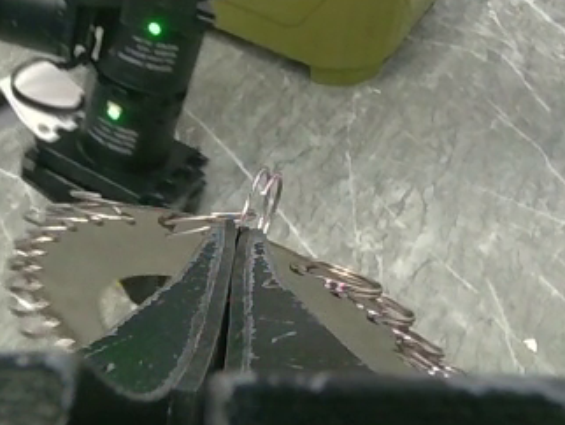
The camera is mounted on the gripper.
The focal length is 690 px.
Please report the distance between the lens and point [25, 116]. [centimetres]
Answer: 42.1cm
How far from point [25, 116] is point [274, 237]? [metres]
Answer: 0.200m
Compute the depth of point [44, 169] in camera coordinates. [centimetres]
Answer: 40.9cm
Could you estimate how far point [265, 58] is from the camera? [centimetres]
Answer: 64.8cm
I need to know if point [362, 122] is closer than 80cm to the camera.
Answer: yes
